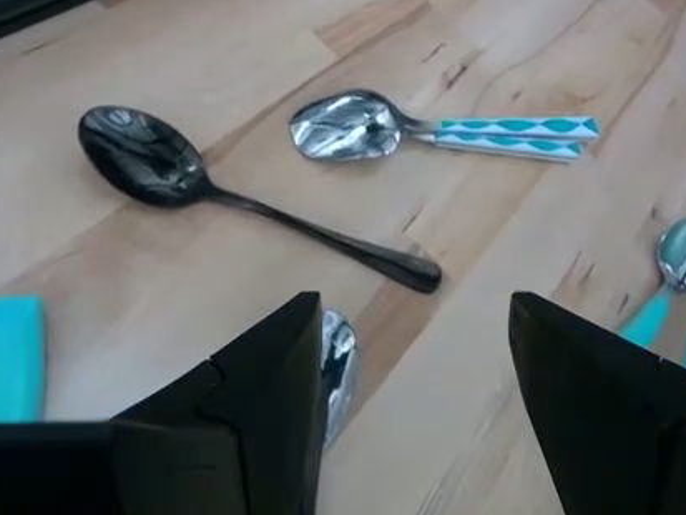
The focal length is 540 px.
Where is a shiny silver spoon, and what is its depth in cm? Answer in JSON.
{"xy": [338, 333], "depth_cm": 21.1}
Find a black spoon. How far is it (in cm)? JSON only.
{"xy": [142, 153], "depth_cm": 21.6}
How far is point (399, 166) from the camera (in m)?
0.286
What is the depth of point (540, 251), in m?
0.297
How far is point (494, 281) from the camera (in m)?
0.277
